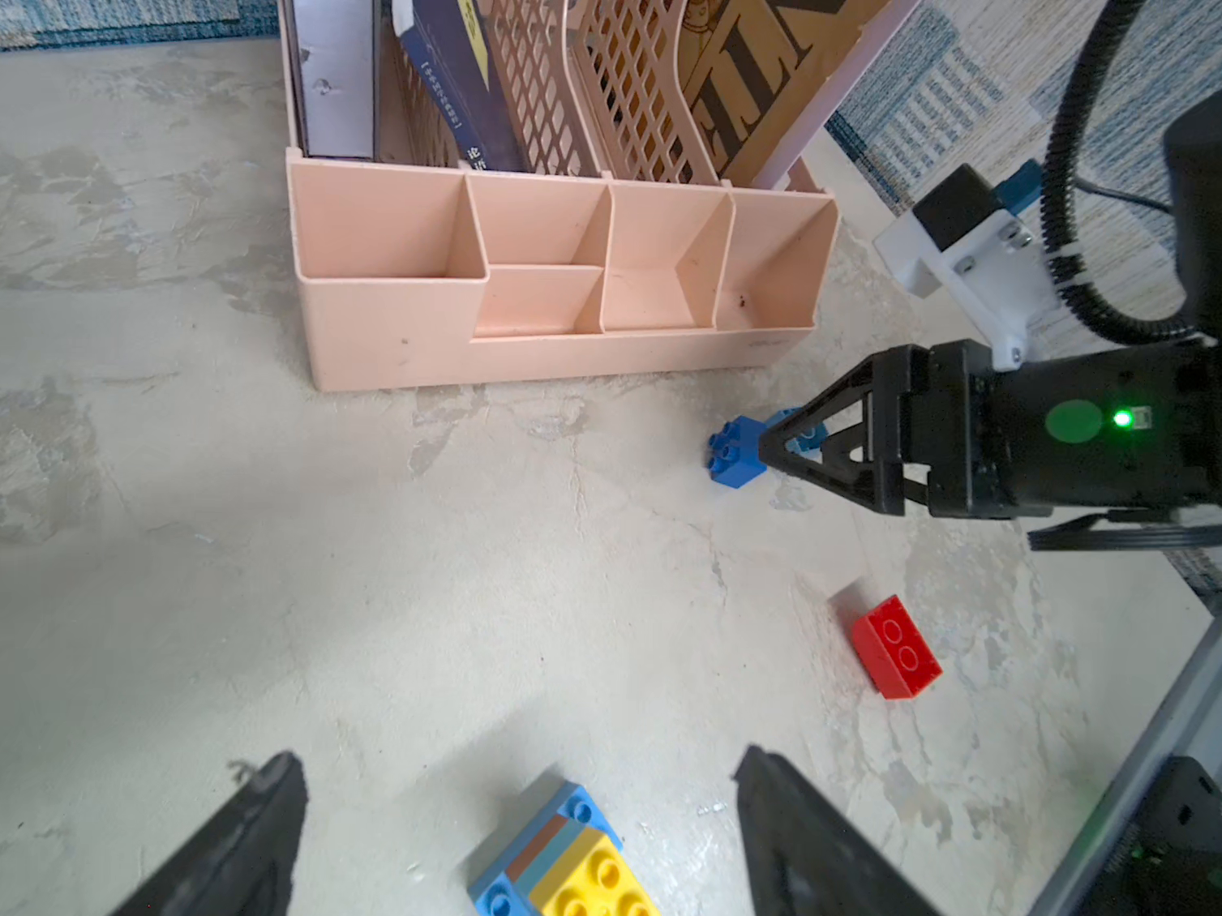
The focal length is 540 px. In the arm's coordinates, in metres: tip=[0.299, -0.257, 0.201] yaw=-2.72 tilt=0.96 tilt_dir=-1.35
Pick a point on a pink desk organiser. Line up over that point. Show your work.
Pink desk organiser: at (388, 337)
Going straight down, the gripper lands at: (430, 768)
Gap right in the image ≈ -0.040 m
Gap up in the image ≈ 0.177 m
Image right, in the arm's axes = (cos(yaw), sin(yaw)) = (cos(-2.72), sin(-2.72)) = (-0.912, -0.409)
Image up, in the arm's axes = (-sin(yaw), cos(yaw)) = (0.409, -0.912)
Move = gap right · image right + gap up · image up = -0.040 · (-0.912, -0.409) + 0.177 · (0.409, -0.912) = (0.109, -0.145) m
New position = tip + move = (0.299, -0.257) + (0.109, -0.145) = (0.408, -0.402) m
Length of the move = √(0.109² + (-0.145)²) = 0.181 m
Lined up before the move (within 0.02 m)? 0.181 ≥ 0.02, so no
